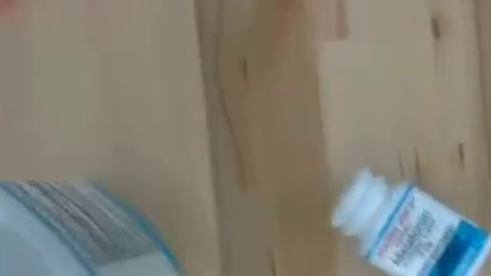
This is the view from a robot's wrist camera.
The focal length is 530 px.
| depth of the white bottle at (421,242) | 28.5 cm. |
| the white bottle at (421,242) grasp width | 4.7 cm. |
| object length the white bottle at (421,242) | 8.4 cm. |
